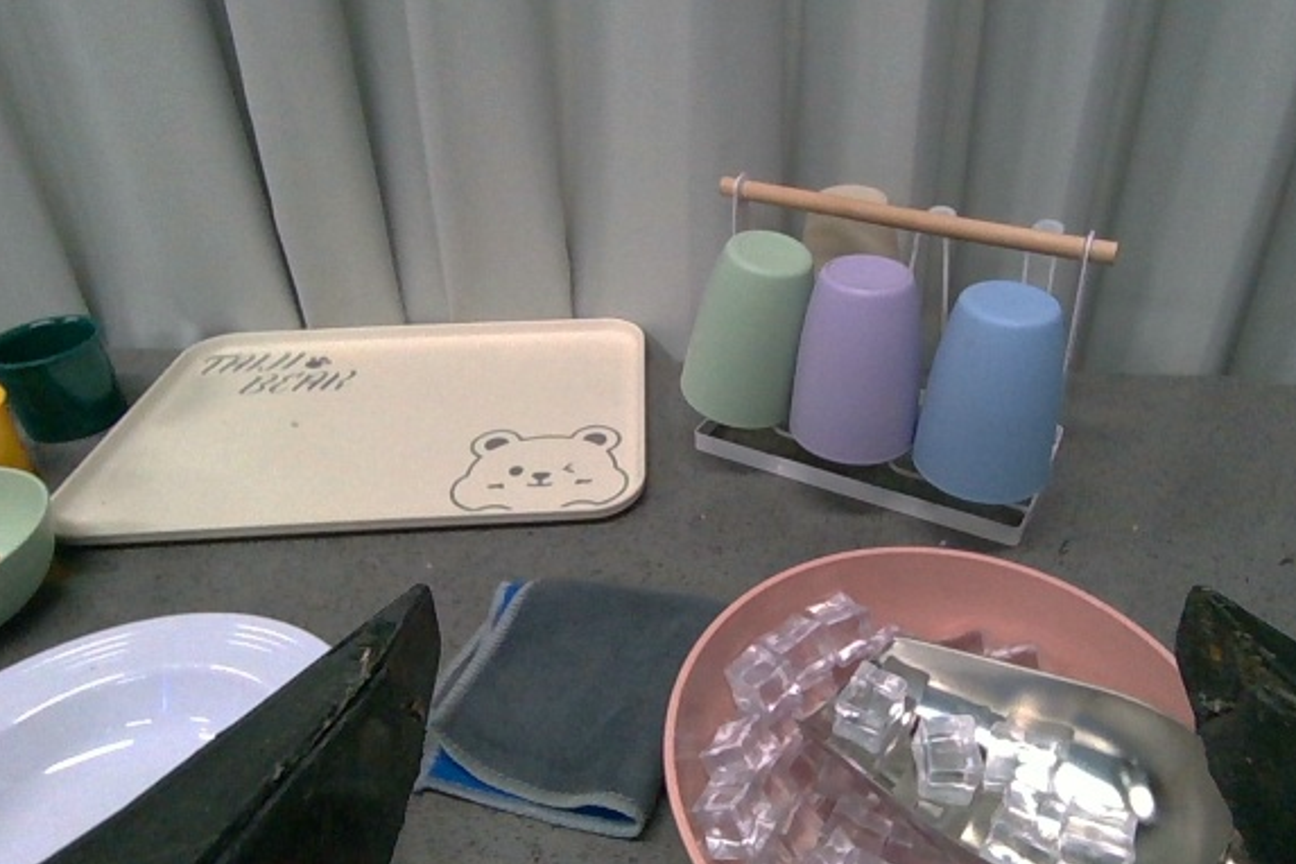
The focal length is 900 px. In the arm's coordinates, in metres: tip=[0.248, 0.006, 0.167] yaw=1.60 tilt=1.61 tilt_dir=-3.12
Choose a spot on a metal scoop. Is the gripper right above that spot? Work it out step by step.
Metal scoop: at (1129, 752)
Going straight down, the gripper lands: below the image
Error right in the image ≈ 0.128 m
Error up in the image ≈ 0.137 m
Image right, in the arm's axes = (cos(yaw), sin(yaw)) = (cos(1.60), sin(1.60)) = (-0.029, 1.000)
Image up, in the arm's axes = (-sin(yaw), cos(yaw)) = (-1.000, -0.029)
Move = error right × image right + error up × image up = 0.128 × (-0.029, 1.000) + 0.137 × (-1.000, -0.029) = (-0.141, 0.124) m
Goal = tip + move = (0.248, 0.006) + (-0.141, 0.124) = (0.107, 0.130) m
Distance to move = √((-0.141)² + 0.124²) = 0.188 m
Lined up (within 0.02 m)? 0.188 ≥ 0.02, so no
